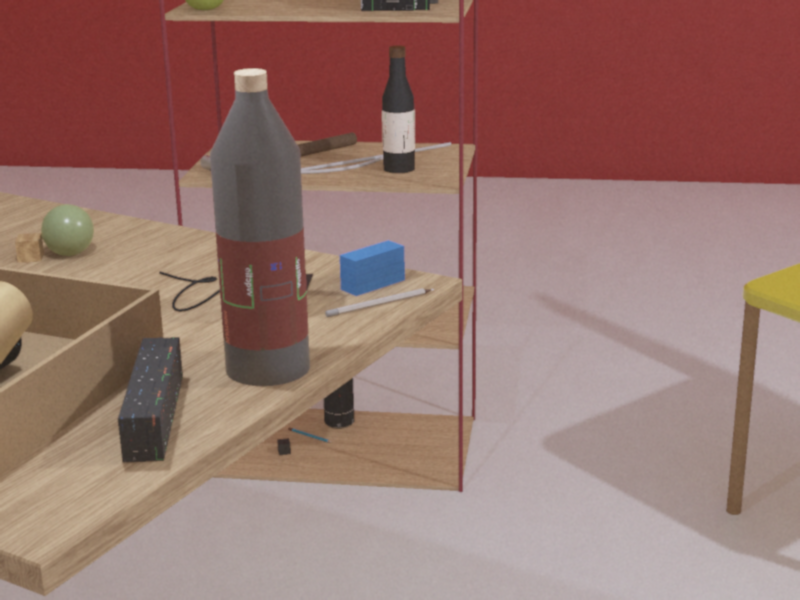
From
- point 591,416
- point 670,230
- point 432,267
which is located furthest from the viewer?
point 670,230

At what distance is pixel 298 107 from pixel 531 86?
2.688 ft

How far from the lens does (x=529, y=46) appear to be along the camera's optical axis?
14.304 feet

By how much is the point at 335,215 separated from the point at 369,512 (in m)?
1.835

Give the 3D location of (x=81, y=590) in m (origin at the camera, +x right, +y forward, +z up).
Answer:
(-0.556, 2.257, -0.507)

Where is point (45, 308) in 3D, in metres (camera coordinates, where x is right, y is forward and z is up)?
(-0.389, 1.419, -0.009)

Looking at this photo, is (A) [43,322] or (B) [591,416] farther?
(B) [591,416]

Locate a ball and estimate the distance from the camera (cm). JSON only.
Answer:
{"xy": [67, 230], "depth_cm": 164.2}

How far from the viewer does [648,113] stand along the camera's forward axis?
439.0 centimetres

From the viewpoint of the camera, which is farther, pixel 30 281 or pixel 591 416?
pixel 591 416

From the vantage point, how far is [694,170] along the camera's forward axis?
4.442 m

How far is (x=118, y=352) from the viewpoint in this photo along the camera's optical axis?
1301 millimetres

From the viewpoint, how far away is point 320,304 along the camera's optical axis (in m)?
1.512

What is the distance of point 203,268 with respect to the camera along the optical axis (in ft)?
5.348

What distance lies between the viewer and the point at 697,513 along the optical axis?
2460 millimetres

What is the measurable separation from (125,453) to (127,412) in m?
0.037

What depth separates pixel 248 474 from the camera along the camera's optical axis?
8.560 ft

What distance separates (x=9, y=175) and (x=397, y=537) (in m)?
2.815
